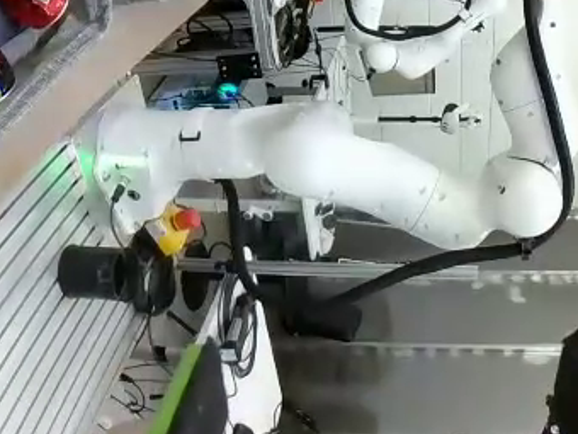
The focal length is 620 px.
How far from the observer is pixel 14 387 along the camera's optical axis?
29.92 inches

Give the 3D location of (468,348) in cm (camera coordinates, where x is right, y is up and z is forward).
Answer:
(101.8, -76.1, 337.9)

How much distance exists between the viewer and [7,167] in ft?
1.818

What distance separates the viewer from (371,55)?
1801 mm

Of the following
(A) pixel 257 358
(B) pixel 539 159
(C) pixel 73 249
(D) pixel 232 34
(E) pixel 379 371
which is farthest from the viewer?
(E) pixel 379 371

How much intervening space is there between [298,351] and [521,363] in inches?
50.31

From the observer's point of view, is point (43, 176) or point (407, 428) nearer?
point (43, 176)

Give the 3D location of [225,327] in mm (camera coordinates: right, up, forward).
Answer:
(-133, -227, 1252)

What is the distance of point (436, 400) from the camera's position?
3.144 m

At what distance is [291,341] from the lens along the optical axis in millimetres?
3552

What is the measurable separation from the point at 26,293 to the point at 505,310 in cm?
326.1

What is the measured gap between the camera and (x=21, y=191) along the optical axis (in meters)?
0.785

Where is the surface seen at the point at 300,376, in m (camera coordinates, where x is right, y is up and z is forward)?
(0.051, -0.894, 3.369)

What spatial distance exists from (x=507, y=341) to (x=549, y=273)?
64.1 centimetres

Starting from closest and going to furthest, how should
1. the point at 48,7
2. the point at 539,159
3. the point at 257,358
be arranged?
the point at 48,7 < the point at 539,159 < the point at 257,358

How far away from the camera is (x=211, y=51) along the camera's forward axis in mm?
2109

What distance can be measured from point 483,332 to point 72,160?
3.033 metres

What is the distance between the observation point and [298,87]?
2.473 meters

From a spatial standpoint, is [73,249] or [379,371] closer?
[73,249]

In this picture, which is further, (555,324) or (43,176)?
(555,324)

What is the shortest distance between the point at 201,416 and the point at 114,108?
0.927 metres

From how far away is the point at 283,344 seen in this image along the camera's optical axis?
3.544 metres

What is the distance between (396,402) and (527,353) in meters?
0.826
